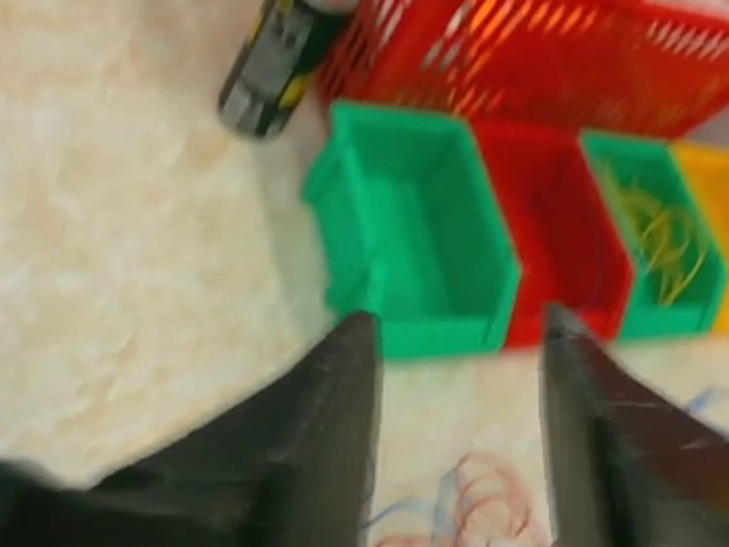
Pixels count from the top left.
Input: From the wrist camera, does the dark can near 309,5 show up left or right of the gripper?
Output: left
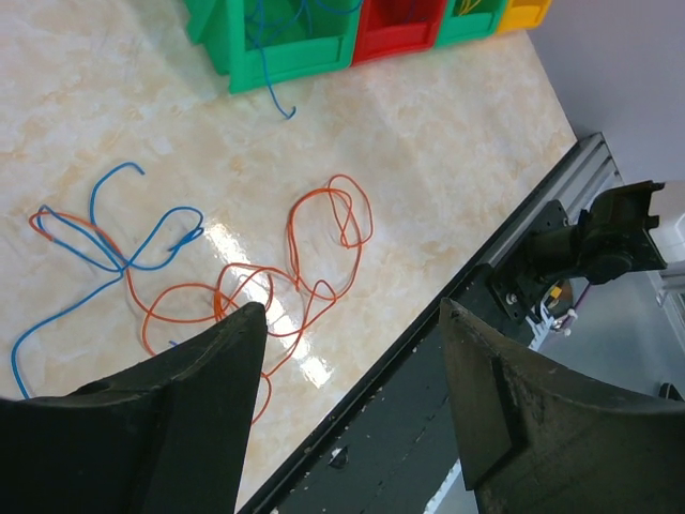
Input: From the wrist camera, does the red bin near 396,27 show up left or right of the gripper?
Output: right
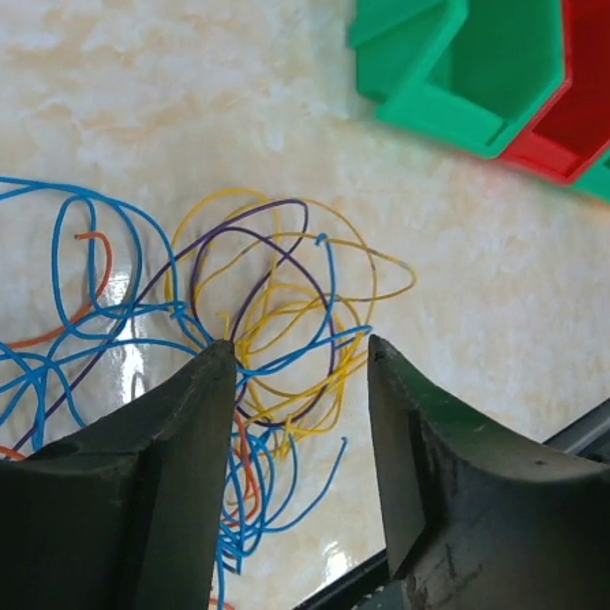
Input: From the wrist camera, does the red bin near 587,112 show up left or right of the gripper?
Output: right
